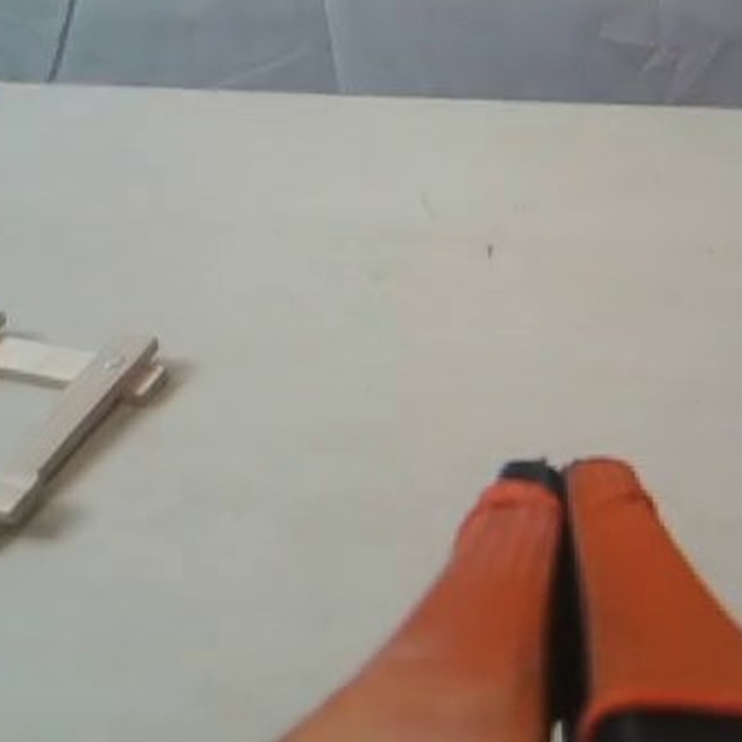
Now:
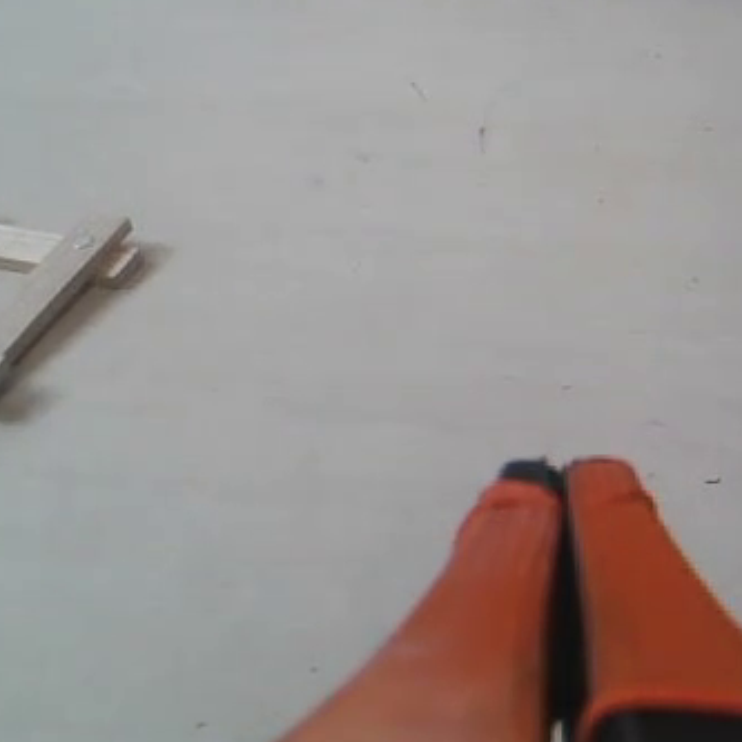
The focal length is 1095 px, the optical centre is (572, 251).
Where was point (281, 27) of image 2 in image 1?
[301, 145]
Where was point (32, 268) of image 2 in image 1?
[65, 386]
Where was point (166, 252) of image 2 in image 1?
[190, 370]
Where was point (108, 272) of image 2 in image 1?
[136, 390]
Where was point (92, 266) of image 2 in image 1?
[121, 384]
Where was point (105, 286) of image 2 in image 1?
[133, 403]
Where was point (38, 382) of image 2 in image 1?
[70, 499]
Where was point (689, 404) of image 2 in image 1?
[688, 526]
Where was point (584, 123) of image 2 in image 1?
[589, 243]
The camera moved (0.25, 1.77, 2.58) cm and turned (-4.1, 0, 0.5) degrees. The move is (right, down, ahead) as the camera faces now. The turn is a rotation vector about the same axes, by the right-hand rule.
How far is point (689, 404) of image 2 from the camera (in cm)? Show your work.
In image 1: (688, 526)
Lens distortion: small
Corrected for the turn = (688, 526) rotated by (4.1, 0, -0.5) degrees = (688, 443)
Disparity in y = 443 - 404 = 39 px
Pixels from centre = 443 - 251 = 192 px
Depth = (focal length * move down - pixels from centre * move ahead) / disparity = (1095 * 1.77 - 192 * 2.58) / 39 = (1938.15 - 495.36) / 39 = 1442.79 / 39 = 37.0 cm
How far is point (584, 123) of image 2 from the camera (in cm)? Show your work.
In image 1: (589, 243)
Lens distortion: small
Corrected for the turn = (589, 243) rotated by (4.1, 0, -0.5) degrees = (589, 164)
Disparity in y = 164 - 123 = 41 px
Pixels from centre = 164 - 251 = -87 px
Depth = (focal length * move down - pixels from centre * move ahead) / disparity = (1095 * 1.77 - (-87) * 2.58) / 41 = (1938.15 - (-224.46)) / 41 = 2162.61 / 41 = 52.7 cm
